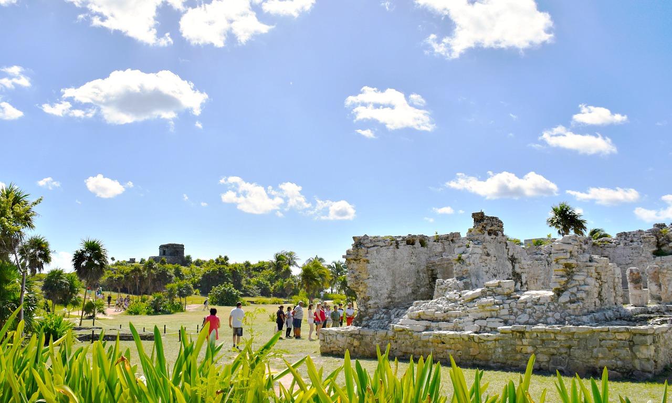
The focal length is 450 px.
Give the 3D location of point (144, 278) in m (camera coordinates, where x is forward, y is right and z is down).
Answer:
(41.78, -17.70, 7.11)

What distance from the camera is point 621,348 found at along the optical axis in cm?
706

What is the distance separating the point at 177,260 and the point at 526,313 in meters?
77.5

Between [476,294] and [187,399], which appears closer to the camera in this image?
[187,399]

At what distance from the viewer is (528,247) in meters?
19.4

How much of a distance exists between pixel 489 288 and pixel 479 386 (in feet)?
23.2

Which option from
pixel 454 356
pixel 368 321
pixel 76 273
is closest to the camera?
pixel 454 356

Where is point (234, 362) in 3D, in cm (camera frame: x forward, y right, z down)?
(297, -67, 106)

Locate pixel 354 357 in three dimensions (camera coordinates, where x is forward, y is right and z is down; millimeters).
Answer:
(10156, 407, 3500)

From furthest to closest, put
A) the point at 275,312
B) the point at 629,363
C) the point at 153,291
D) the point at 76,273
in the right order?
the point at 153,291 → the point at 275,312 → the point at 76,273 → the point at 629,363

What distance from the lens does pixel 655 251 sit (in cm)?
1994

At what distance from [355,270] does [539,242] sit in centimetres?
1390

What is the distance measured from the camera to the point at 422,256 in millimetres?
13445

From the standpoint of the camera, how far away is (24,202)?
1302 centimetres

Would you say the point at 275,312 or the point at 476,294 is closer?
the point at 476,294

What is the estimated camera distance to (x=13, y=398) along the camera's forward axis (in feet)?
8.53

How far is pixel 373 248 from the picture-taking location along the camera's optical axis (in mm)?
12344

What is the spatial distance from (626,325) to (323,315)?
9.34m

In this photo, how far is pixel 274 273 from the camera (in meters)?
58.6

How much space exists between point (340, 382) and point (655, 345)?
495 centimetres

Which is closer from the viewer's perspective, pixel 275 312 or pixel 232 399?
pixel 232 399

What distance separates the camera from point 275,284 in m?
55.2

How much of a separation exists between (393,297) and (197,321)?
13.7 metres
